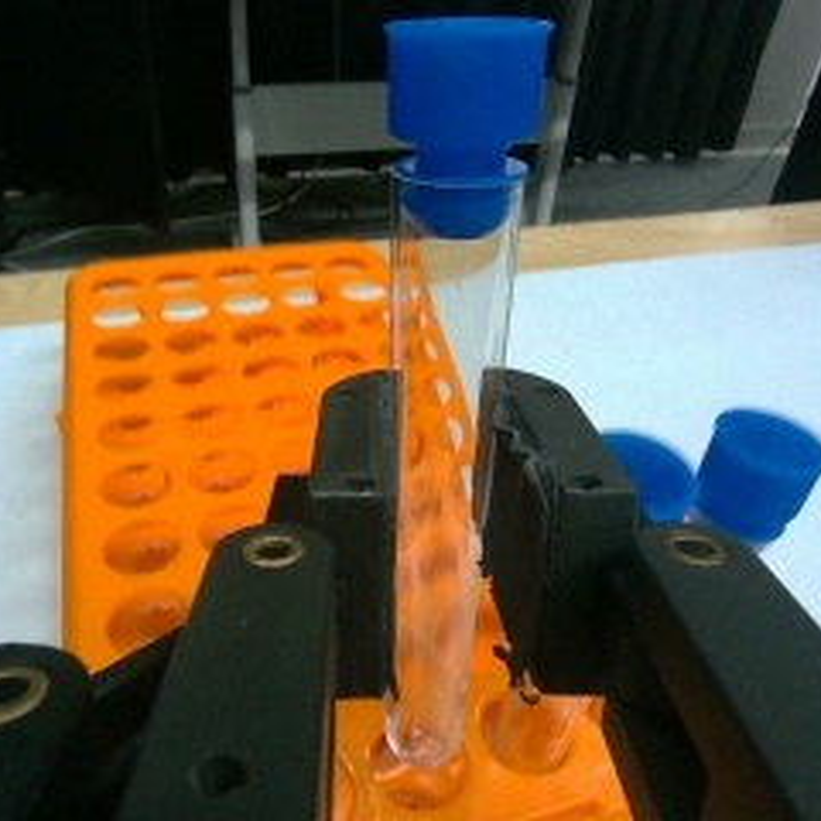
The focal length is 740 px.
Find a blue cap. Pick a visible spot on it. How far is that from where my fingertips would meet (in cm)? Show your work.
Where the fingertips would meet: at (438, 455), depth ≈ 11.2 cm
Blue cap: at (764, 463), depth ≈ 10.6 cm
Forward = object depth - fingertip depth = 10.6 - 11.2 = -0.6 cm
Right of the fingertips ≈ 4.7 cm
Down from the fingertips ≈ 0.1 cm
Total distance = √(forward² + right² + down²) = √((-0.6)² + 4.7² + 0.1²) = 4.7 cm
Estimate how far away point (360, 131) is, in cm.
171.2
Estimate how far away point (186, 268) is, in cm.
29.2
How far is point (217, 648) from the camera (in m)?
0.06
